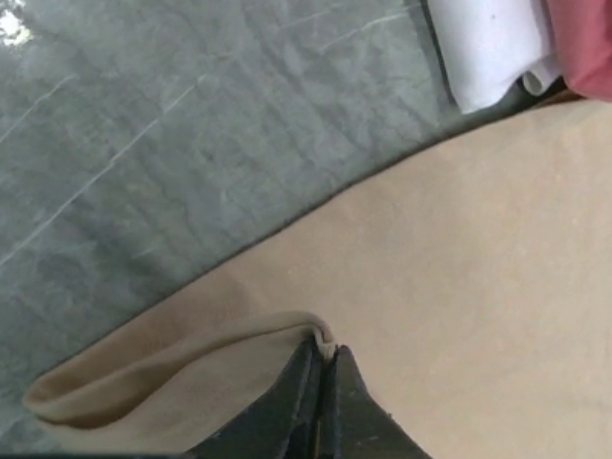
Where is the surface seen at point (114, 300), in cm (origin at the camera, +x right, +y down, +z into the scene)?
(-5.7, 2.2, 18.3)

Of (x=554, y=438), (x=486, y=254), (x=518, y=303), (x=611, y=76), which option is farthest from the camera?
(x=554, y=438)

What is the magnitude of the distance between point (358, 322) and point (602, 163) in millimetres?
148

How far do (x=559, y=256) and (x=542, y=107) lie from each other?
78 mm

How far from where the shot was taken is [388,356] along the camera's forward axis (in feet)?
0.80

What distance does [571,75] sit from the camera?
20.1 cm

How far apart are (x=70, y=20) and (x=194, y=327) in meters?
0.09

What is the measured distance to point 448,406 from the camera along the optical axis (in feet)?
0.90

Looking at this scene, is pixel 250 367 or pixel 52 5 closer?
pixel 52 5

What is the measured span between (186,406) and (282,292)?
5.0cm

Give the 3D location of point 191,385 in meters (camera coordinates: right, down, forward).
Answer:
(-0.036, 0.050, 0.189)

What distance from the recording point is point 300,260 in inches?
8.24

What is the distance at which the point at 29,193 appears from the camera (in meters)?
0.16

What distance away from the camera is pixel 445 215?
0.777ft

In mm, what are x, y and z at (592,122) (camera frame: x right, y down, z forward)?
(131, -49, 267)

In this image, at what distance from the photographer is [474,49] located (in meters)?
0.20

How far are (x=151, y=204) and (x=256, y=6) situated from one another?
6.5 centimetres

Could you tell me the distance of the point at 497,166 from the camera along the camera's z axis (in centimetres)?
24.3

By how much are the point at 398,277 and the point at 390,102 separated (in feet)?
0.22

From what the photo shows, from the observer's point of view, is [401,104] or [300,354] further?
[401,104]

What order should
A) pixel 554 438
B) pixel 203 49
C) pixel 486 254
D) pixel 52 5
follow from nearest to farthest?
pixel 52 5 < pixel 203 49 < pixel 486 254 < pixel 554 438

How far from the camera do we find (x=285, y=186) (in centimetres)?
20.0
